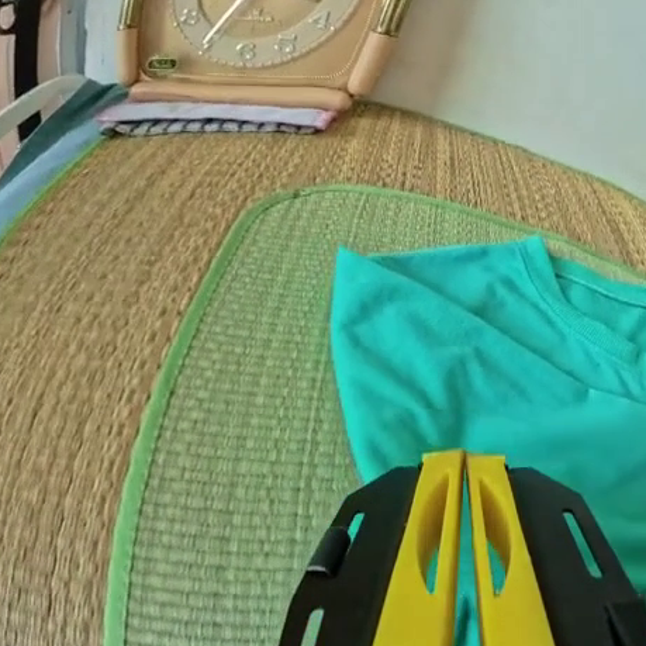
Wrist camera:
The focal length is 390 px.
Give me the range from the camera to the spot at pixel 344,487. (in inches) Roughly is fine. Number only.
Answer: 8
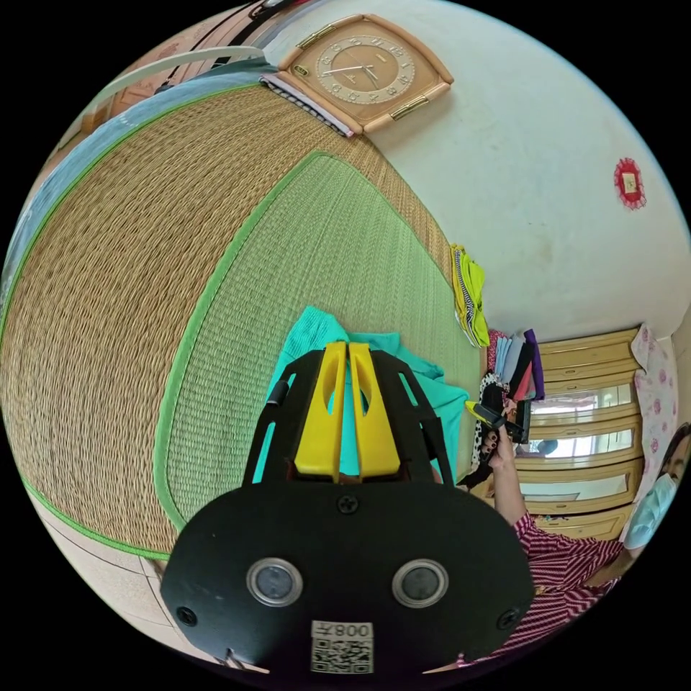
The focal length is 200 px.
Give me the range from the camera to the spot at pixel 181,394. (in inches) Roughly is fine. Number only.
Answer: 6
